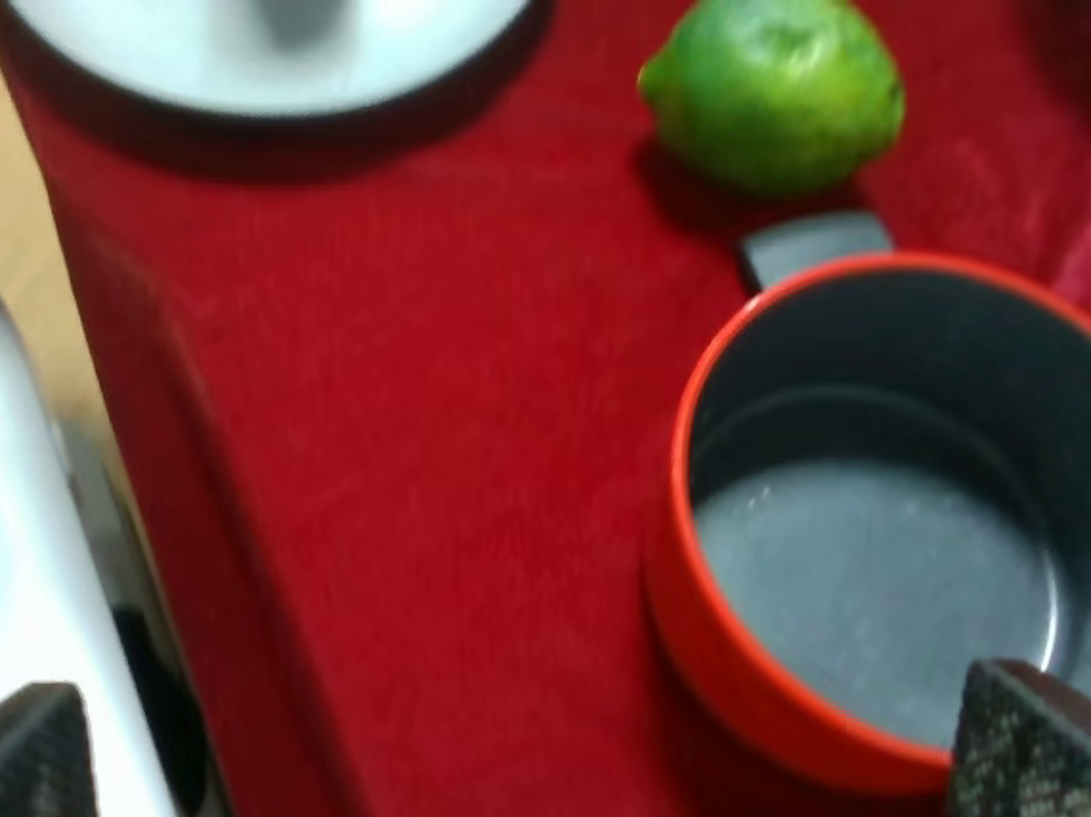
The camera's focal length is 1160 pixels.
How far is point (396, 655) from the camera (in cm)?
34.9
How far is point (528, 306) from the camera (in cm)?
40.2
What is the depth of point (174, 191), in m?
0.413
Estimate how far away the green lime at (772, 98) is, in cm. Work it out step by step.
Real size ~ 8.5 cm
Opposite edges: (644, 98), (902, 98)
Size in pixels = 902 - 644 = 258 px
Distance = focal length * real size / size in pixels = 1160 * 8.5 / 258 = 38.2 cm
